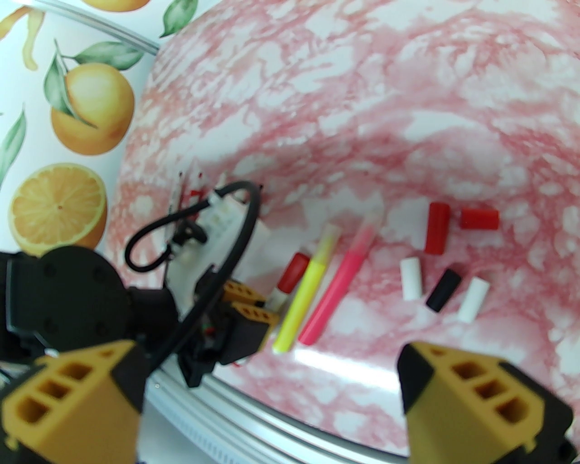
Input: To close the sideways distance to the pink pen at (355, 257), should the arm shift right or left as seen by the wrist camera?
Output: right
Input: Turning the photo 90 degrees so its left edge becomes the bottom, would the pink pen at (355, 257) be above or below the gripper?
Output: above
